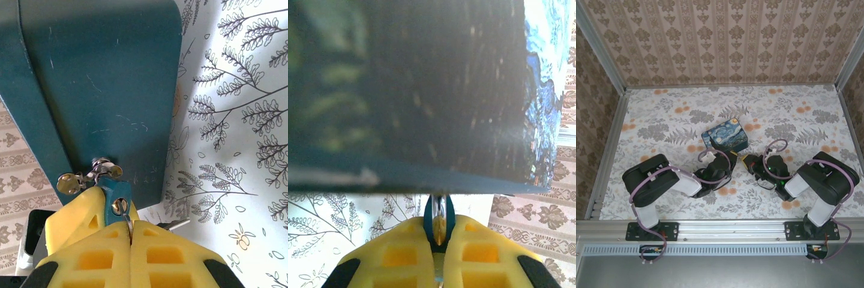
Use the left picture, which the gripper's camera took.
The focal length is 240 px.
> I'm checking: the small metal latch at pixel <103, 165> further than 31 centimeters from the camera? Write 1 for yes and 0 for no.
0
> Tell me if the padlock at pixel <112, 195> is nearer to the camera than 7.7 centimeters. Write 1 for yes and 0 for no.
0
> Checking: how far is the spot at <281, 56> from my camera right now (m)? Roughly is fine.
0.09 meters
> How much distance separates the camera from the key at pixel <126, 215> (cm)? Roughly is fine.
11 centimeters
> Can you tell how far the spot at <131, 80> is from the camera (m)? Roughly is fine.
0.10 meters
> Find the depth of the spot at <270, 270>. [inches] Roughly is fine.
4 inches
